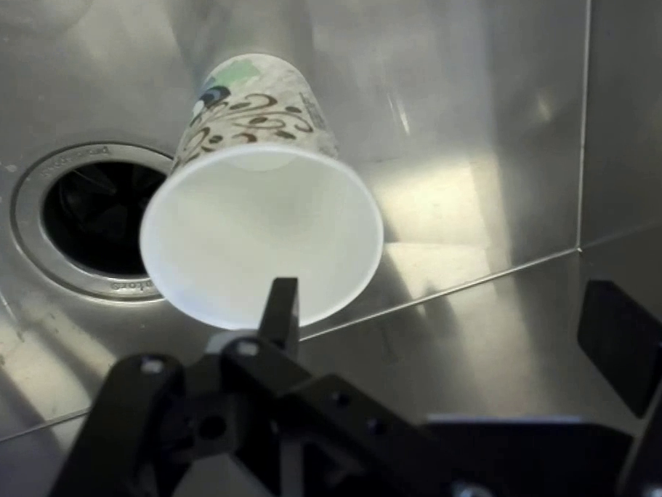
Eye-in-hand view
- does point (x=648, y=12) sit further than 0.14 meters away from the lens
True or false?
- true
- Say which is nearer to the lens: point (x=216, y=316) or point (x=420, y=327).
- point (x=216, y=316)
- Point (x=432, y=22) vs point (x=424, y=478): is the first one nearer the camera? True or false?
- false
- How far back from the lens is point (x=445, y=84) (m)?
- approx. 0.288 meters
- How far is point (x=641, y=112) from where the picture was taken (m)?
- approx. 0.262 meters
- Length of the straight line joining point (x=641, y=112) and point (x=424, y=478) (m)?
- approx. 0.256 meters
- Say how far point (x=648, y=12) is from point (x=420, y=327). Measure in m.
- approx. 0.234 meters
